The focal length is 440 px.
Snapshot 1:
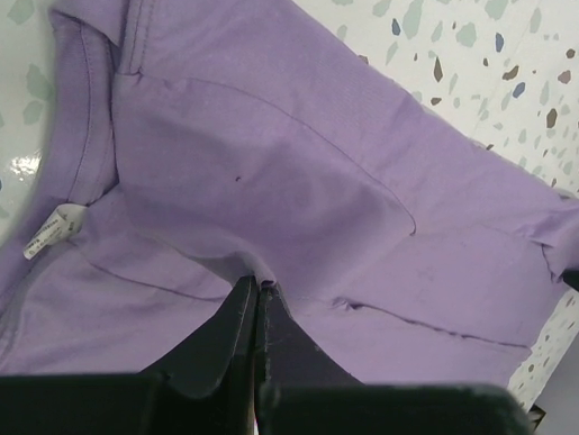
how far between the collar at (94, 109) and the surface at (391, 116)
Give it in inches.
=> 7.5 inches
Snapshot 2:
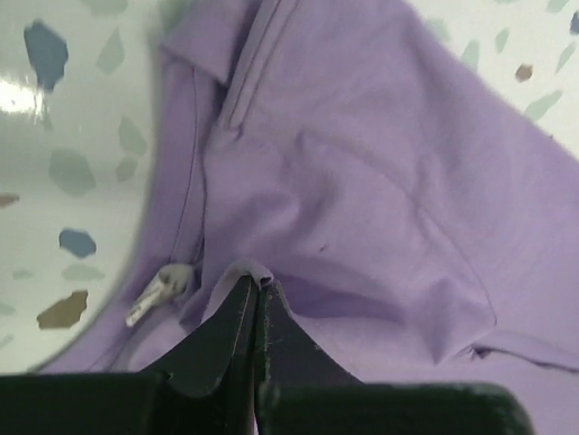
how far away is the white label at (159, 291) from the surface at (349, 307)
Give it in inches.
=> 4.1 inches
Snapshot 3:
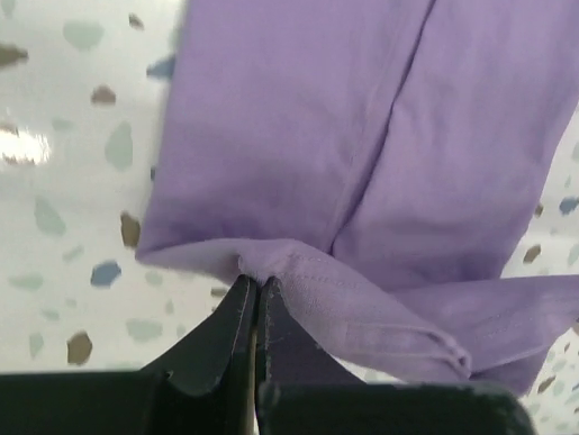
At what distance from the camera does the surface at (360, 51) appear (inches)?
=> 8.5 inches
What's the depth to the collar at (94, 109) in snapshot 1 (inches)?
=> 8.0 inches
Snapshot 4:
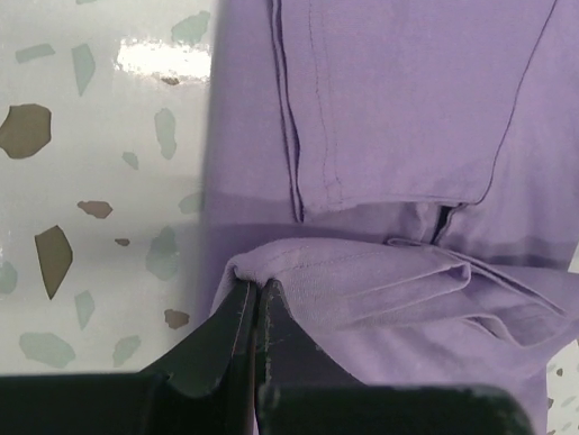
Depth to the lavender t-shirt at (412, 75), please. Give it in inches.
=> 7.2 inches
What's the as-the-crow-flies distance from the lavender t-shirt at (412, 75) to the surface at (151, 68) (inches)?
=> 4.1 inches
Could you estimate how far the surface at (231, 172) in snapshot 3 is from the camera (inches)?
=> 8.4 inches
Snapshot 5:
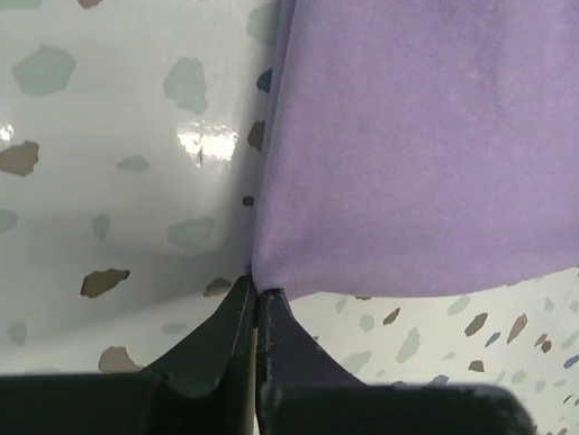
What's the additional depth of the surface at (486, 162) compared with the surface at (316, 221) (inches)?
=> 0.9 inches
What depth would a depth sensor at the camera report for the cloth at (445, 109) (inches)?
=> 6.1 inches
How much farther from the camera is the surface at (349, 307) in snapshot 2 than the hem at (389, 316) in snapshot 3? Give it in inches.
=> 2.7 inches
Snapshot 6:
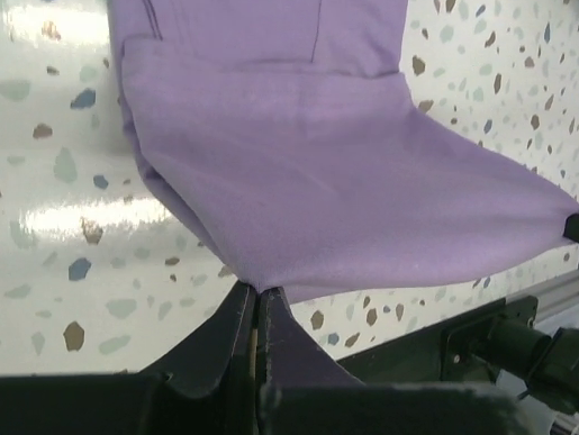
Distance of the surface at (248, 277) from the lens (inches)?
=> 5.3 inches
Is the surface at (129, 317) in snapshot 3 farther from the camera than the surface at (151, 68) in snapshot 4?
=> Yes
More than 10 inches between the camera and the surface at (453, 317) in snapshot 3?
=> No
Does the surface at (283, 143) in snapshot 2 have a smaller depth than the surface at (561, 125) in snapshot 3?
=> Yes
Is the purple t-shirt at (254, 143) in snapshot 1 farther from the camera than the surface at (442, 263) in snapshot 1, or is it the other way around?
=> The surface at (442, 263) in snapshot 1
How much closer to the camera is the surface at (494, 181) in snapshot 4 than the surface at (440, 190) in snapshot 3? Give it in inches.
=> 1.6 inches
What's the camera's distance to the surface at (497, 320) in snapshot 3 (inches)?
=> 8.2 inches
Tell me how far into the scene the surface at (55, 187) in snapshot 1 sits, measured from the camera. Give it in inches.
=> 8.3 inches
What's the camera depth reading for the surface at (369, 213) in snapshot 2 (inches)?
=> 8.2 inches
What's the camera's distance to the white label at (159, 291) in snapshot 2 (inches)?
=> 7.6 inches
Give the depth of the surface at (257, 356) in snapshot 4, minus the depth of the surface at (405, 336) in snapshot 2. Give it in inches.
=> -7.0 inches
